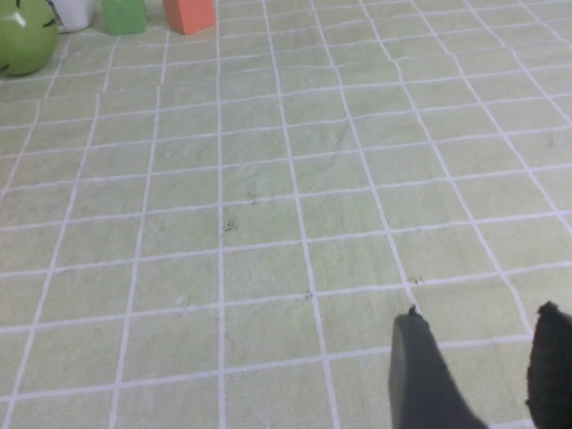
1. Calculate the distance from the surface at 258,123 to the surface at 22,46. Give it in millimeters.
227 mm
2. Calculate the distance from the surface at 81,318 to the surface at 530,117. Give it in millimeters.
321 mm
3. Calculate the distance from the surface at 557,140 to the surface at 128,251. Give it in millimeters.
284 mm
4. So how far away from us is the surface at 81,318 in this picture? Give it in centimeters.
28.0 cm
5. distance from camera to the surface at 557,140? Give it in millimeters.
364 mm
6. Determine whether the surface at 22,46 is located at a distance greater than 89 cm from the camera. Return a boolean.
False
